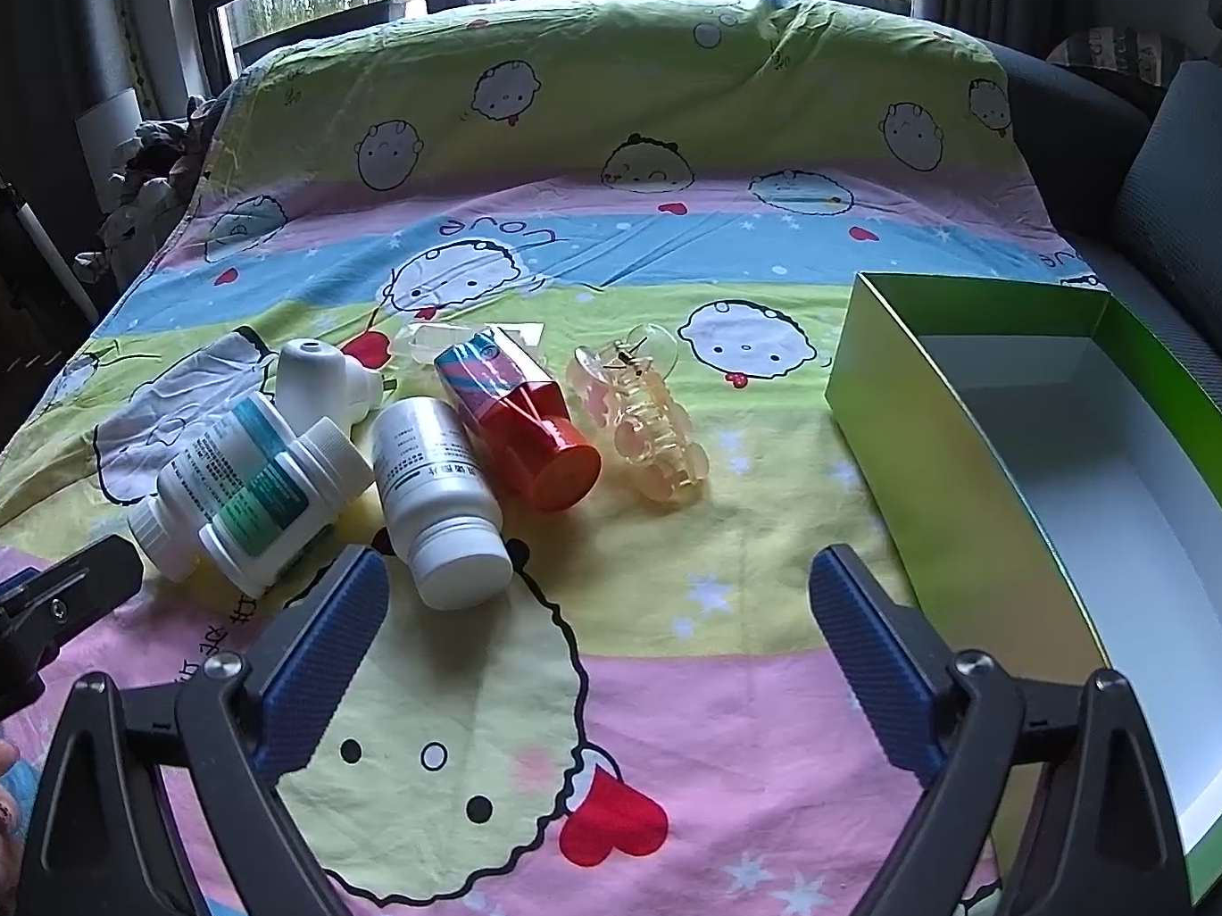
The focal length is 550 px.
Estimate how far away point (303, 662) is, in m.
0.072
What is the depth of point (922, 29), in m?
0.478
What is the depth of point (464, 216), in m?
0.455
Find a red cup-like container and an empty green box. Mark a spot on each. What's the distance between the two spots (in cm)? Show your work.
Red cup-like container: pixel (525, 423), depth ≈ 20.6 cm
Empty green box: pixel (1051, 477), depth ≈ 21.4 cm
Gap across the image ≈ 26.3 cm
Depth gap = 21.4 - 20.6 = 0.8 cm
Straight-line distance = √(gap across the image² + depth gap²) = √(26.3² + 0.8²) = 26.3 cm
